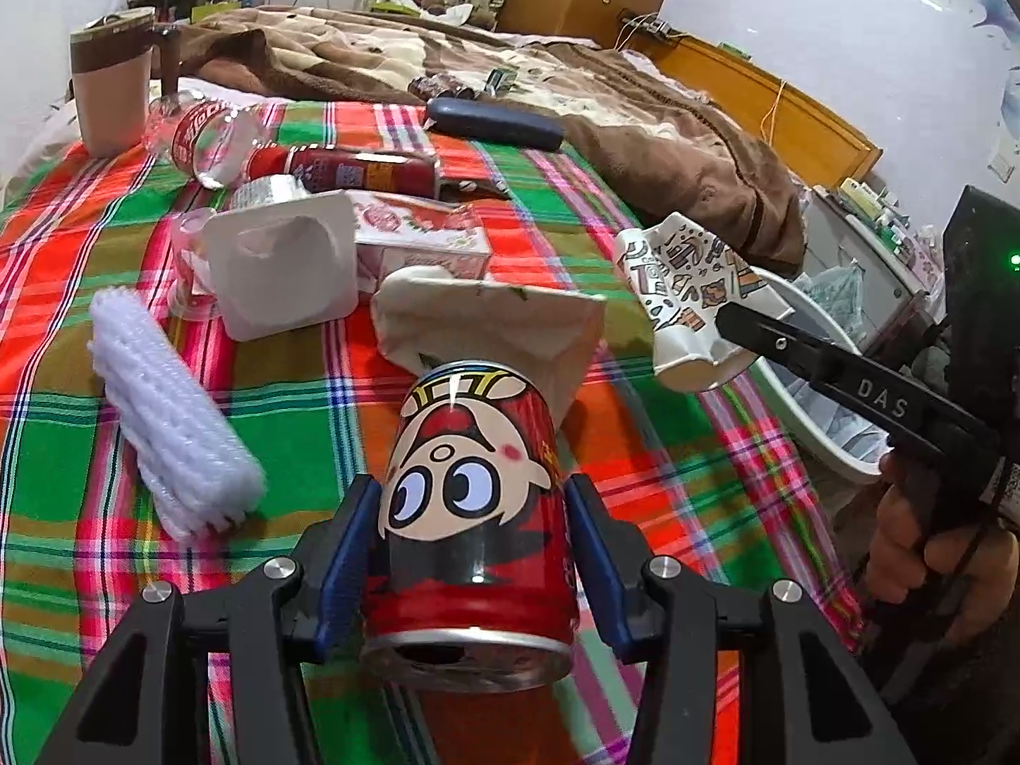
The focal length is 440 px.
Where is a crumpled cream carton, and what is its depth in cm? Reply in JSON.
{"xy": [501, 328], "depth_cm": 16.2}
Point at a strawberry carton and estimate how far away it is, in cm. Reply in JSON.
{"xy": [424, 230], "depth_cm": 19.6}
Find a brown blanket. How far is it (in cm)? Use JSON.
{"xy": [657, 138], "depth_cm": 75.0}
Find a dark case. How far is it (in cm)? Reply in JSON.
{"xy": [494, 122], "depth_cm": 37.5}
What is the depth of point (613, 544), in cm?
8.3
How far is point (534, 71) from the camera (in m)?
1.08
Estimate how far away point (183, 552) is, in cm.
10.9
